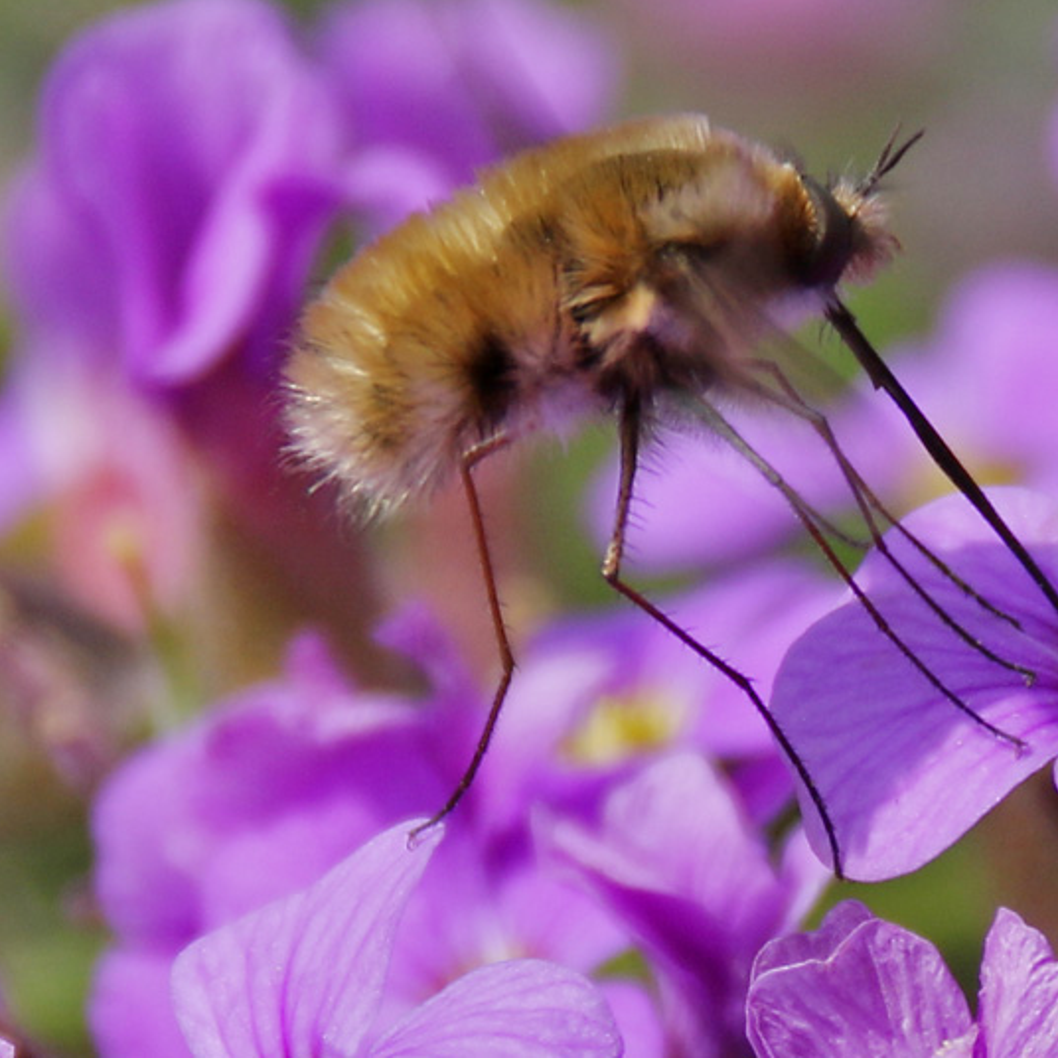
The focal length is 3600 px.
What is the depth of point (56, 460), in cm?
8.9
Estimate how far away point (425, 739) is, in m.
0.068
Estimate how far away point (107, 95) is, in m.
0.075
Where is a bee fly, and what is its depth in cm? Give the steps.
Location: (601, 330)
Edge pixels: (293, 348), (861, 336)
Span in the image = √((861 − 293)² + (348 − 336)²) = 568 px
Real span ≈ 1.0 cm
Distance = focal length × real span ÷ span in the image = 3600 × 1.0 ÷ 568 = 6.3 cm
